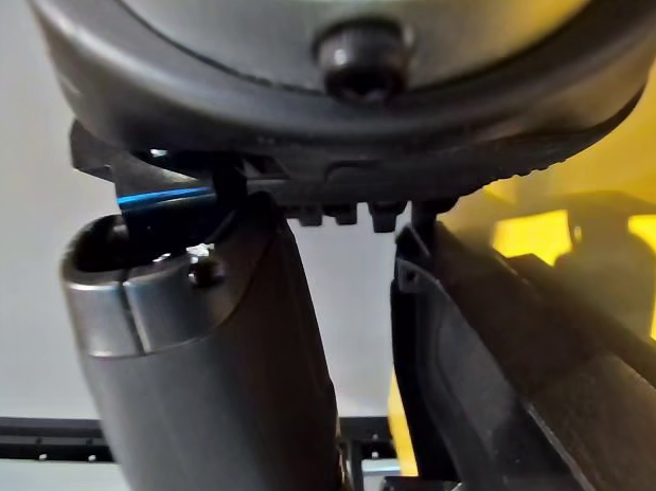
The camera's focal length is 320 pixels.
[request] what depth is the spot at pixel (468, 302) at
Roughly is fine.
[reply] Approximately 8 centimetres.
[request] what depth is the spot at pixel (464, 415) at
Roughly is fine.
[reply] Approximately 8 centimetres.
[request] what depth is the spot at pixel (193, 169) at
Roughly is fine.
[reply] Approximately 6 centimetres.
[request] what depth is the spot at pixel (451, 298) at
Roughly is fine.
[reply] Approximately 8 centimetres.
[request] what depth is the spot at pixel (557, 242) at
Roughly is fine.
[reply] Approximately 11 centimetres.
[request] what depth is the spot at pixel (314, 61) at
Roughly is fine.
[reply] Approximately 5 centimetres.
